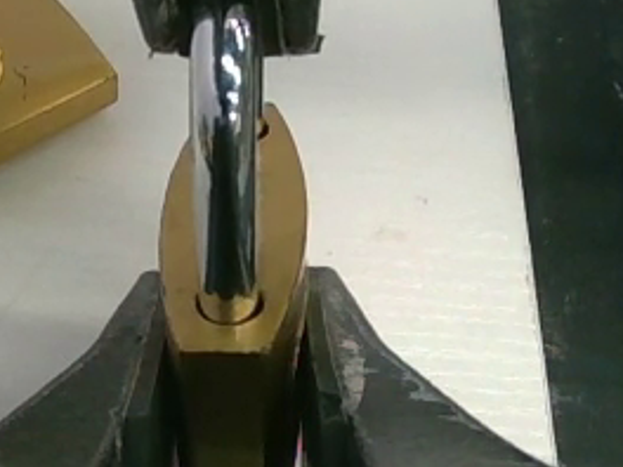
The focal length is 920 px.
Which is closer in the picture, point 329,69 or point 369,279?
point 369,279

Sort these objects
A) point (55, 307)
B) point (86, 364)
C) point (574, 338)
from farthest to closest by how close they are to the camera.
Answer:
point (574, 338) → point (55, 307) → point (86, 364)

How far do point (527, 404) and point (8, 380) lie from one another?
0.295 feet

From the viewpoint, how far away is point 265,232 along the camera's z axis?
108mm

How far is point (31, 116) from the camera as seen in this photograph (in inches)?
6.84

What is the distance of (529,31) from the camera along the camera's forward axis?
0.25 m

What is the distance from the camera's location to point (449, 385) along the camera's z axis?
0.546 ft

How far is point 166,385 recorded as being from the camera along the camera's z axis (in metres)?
0.10

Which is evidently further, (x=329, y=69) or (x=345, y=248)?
(x=329, y=69)

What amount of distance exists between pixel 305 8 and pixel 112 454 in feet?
0.15

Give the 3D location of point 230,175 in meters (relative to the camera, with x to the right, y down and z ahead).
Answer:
(-0.008, -0.006, 0.090)

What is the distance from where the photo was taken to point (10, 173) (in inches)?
7.05

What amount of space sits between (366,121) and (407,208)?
24mm

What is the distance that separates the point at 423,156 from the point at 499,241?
0.03 m

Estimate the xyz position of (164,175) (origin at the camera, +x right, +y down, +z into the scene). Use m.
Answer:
(-0.030, -0.012, 0.184)

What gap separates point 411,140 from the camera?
0.651 feet

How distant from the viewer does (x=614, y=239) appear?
21.1 cm

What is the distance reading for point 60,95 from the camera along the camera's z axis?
0.580 ft

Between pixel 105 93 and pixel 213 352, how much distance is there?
10.3 cm

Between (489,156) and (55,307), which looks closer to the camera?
(55,307)

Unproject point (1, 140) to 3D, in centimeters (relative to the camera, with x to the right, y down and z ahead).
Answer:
(-5.9, -1.8, 17.2)

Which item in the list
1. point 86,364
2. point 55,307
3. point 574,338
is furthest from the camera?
point 574,338
